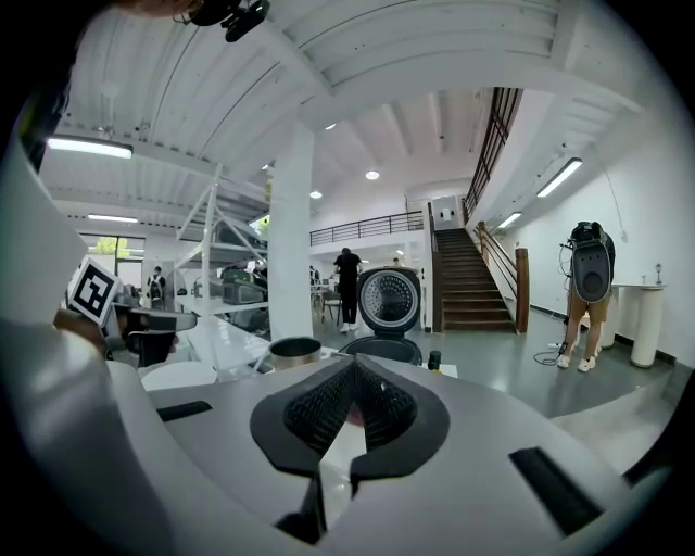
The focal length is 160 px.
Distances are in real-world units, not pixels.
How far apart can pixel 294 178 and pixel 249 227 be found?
0.534 meters

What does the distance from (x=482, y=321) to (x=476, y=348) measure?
0.746m

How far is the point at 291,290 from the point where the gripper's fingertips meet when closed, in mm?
1132

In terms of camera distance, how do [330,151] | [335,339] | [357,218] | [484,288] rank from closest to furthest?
1. [335,339]
2. [484,288]
3. [330,151]
4. [357,218]

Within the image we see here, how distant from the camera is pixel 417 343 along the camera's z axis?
2.160 m

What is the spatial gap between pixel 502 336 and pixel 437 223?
4957 mm

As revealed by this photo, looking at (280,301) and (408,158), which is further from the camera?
(408,158)

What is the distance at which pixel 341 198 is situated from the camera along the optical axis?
22.590ft

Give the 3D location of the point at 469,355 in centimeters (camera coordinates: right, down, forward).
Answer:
(138.5, 96.6, 163.0)

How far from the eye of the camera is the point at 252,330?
97.94 inches

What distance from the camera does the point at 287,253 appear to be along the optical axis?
1122 millimetres

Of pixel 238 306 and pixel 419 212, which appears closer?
pixel 238 306

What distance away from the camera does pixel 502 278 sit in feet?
8.777

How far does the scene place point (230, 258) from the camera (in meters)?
1.408

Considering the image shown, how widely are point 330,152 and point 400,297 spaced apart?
21.214ft

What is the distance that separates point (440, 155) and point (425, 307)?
585.9 centimetres

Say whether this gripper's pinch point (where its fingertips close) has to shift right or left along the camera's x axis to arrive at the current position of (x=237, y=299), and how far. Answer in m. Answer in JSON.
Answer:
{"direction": "left", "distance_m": 0.832}

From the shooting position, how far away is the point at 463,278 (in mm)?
3305

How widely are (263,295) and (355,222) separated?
6.265 meters

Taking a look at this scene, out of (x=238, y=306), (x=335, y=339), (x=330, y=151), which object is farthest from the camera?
(x=330, y=151)

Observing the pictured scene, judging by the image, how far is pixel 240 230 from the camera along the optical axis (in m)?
1.040

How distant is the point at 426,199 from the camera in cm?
566.8

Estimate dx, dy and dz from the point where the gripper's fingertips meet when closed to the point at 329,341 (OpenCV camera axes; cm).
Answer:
(-39.4, 96.8, 232.1)

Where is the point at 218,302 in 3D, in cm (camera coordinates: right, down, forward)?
(-108.5, 21.0, 106.9)

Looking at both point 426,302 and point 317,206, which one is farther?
point 317,206

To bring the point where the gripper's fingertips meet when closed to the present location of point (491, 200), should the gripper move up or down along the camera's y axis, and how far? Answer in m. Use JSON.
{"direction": "up", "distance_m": 1.680}

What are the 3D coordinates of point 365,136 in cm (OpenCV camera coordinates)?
(33.2, -464.0, 443.8)
